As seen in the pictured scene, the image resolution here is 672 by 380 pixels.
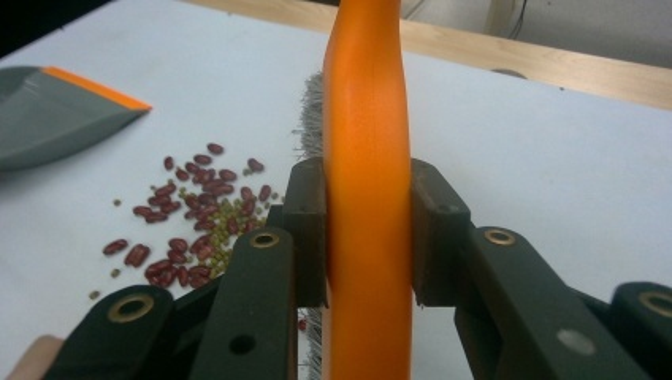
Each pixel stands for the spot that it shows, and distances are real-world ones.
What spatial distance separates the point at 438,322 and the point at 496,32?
1573 millimetres

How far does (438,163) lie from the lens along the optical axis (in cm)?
26.7

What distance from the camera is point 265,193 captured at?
259mm

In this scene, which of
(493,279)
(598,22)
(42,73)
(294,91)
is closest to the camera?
(493,279)

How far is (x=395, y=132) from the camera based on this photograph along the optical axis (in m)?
0.079

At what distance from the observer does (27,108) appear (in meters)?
0.350

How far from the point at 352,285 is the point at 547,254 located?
0.608ft

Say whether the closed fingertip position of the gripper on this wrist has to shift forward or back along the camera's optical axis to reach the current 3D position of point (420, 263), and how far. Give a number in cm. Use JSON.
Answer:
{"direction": "back", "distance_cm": 3.1}

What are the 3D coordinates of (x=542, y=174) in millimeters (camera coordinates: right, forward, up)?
(153, 253, 11)

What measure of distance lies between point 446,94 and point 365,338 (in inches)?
11.21

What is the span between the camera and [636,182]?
9.54 inches

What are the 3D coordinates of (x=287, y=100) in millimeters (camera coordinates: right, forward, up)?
(-46, 330, 86)

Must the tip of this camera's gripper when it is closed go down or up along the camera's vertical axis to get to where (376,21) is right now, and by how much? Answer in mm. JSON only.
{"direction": "up", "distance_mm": 45}

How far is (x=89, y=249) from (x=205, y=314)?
9.05 inches

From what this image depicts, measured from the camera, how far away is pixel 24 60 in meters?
0.414

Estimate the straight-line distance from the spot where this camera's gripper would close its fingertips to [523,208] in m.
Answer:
0.174

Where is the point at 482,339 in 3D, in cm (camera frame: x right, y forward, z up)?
(2.9, 6.7, -2.9)

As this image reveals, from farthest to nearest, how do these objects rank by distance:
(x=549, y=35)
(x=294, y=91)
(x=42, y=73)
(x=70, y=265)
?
(x=549, y=35) > (x=42, y=73) > (x=294, y=91) > (x=70, y=265)

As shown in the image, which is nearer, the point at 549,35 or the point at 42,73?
the point at 42,73

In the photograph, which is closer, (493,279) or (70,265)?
(493,279)

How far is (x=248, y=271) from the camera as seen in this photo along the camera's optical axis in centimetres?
6.3

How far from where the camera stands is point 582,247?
0.215m

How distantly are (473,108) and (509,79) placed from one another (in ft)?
0.189

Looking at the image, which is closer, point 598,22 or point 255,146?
point 255,146

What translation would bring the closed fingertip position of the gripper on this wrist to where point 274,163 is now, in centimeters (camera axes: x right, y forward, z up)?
(-5.8, 16.8, 2.8)

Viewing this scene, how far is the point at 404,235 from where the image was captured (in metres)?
0.085

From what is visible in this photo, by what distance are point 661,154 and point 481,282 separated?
0.292m
